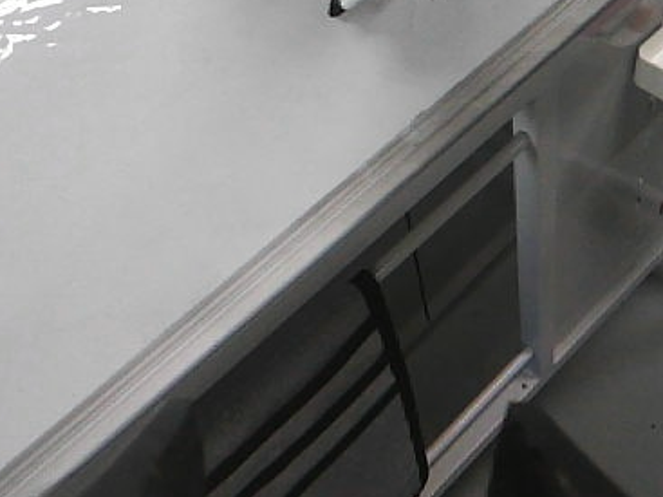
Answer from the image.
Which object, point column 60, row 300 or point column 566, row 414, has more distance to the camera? point column 566, row 414
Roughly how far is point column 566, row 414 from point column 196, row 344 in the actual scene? 95.5 cm
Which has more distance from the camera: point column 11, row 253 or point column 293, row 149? point column 293, row 149
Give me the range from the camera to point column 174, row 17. 33.7 cm
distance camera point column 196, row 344 35.7 cm
